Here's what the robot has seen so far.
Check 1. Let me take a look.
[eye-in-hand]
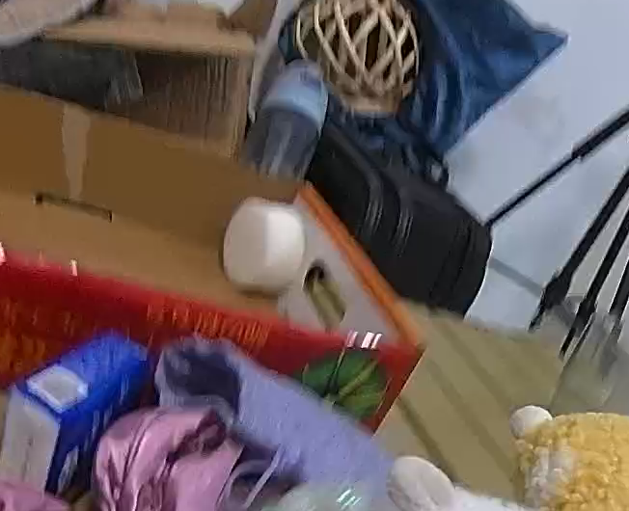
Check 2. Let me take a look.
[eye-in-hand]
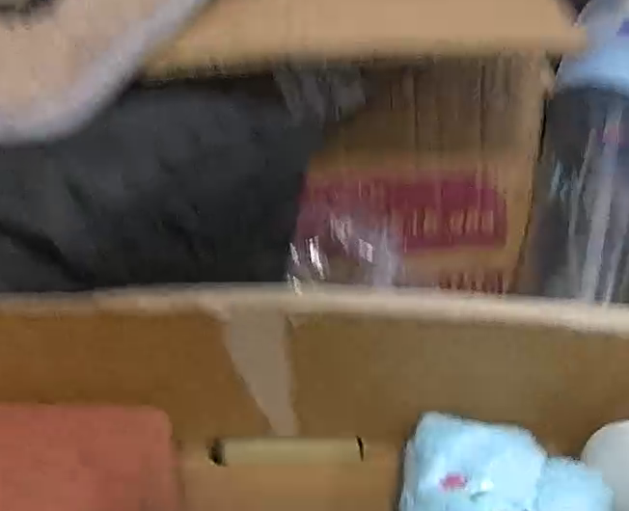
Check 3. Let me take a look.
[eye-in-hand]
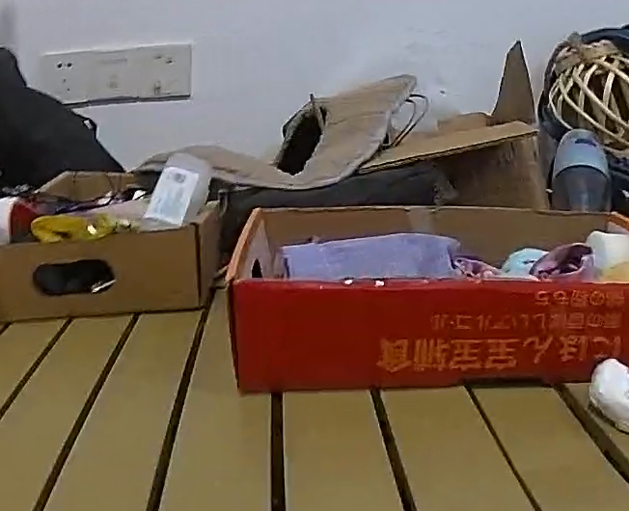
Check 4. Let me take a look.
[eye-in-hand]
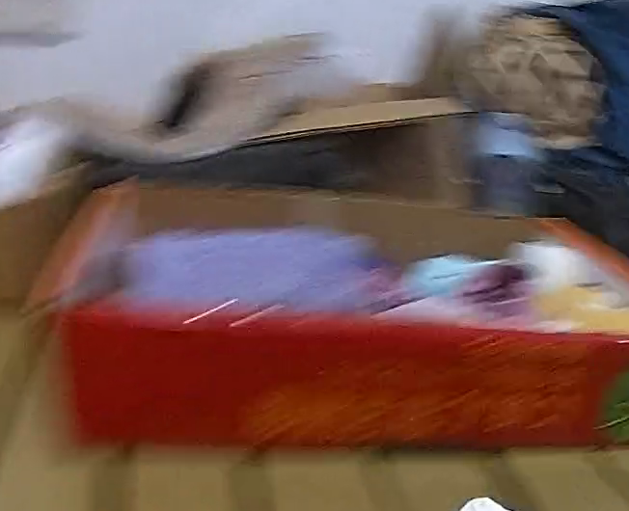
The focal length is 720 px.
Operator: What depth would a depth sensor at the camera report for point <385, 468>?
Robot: Approximately 31.0 cm.
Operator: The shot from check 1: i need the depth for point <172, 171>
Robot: It's 51.3 cm away.
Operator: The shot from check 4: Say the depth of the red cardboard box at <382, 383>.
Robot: The camera is 30.7 cm from the red cardboard box at <382, 383>.
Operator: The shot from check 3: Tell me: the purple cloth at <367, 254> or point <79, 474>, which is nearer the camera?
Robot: The nearer one is point <79, 474>.
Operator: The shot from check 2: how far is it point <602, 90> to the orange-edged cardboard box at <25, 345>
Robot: Looks like 34.2 cm.
